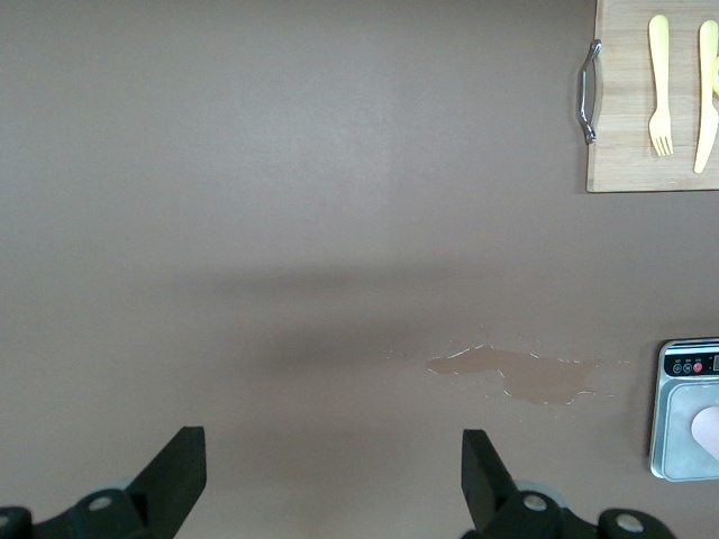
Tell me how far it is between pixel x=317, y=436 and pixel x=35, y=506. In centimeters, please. Approximately 38.3 cm.
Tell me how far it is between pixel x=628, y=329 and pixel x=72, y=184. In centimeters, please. Approximately 72.9 cm.
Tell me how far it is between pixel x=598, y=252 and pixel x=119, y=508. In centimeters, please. Approximately 59.6 cm.
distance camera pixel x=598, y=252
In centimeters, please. Looks like 56.5 cm.
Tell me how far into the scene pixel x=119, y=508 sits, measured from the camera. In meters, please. That's 0.102 m.
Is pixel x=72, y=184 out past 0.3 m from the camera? Yes.
